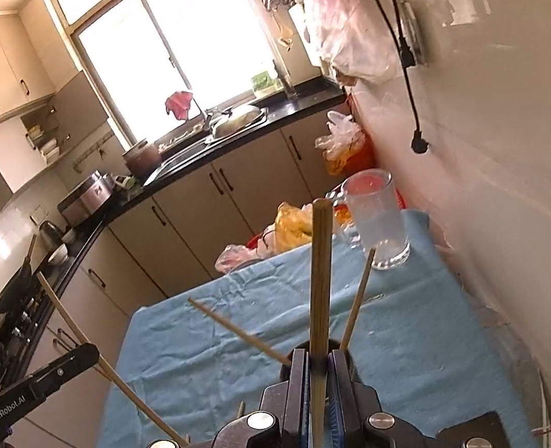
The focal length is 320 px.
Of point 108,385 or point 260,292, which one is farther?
point 108,385

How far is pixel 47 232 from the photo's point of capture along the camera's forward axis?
157.7 centimetres

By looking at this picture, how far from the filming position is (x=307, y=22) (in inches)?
22.03

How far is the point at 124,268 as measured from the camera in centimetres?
163.8

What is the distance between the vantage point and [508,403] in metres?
0.24

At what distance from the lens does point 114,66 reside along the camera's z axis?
5.701ft

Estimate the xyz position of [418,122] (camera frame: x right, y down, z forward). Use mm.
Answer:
(284, -219, 583)

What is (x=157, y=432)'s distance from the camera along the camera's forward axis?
416 mm

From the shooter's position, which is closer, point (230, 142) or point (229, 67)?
point (230, 142)

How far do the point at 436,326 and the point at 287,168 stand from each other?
122.4cm

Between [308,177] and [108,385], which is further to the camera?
[308,177]

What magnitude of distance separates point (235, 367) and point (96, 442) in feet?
3.31

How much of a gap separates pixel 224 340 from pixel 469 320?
0.41 m

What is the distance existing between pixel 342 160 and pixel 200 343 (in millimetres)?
938

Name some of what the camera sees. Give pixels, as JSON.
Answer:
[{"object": "glass mug", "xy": [378, 222]}]

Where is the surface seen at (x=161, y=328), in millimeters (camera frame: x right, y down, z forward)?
(-257, 220, 643)

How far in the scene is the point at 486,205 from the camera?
44.3 cm

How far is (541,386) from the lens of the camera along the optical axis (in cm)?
32.4
